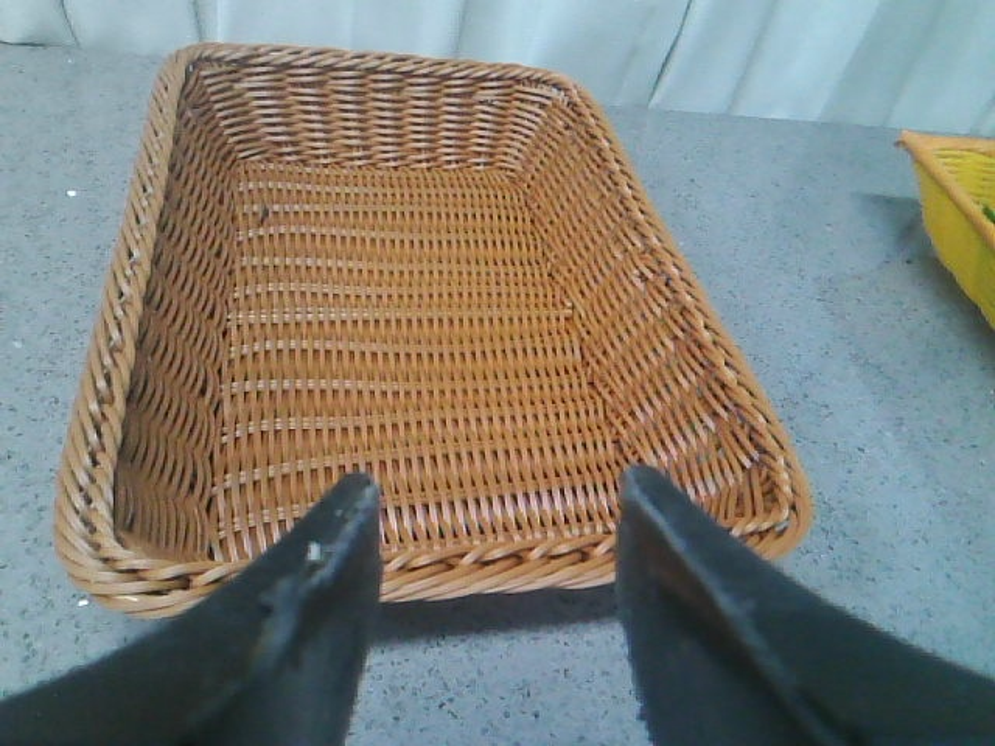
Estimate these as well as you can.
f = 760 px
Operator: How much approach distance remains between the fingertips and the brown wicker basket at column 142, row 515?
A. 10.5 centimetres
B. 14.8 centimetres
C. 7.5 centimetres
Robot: A
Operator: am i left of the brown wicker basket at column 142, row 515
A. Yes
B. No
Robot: B
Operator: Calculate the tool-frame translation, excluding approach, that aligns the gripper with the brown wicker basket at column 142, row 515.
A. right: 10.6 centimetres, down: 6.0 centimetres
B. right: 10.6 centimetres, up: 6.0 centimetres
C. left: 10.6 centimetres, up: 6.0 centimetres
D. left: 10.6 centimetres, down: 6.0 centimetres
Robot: D
